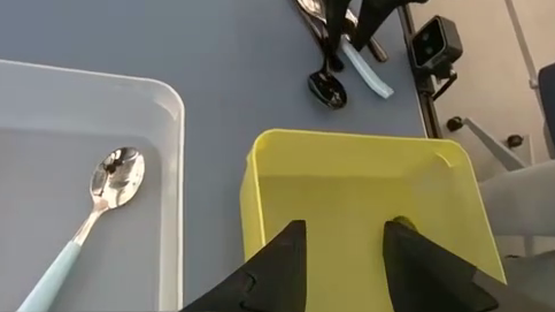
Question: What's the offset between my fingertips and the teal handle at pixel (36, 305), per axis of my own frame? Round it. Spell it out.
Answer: seventeen centimetres to the left, nine centimetres down, seven centimetres forward

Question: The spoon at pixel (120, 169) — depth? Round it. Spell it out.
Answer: twenty-five centimetres

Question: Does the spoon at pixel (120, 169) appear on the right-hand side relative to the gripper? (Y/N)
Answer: N

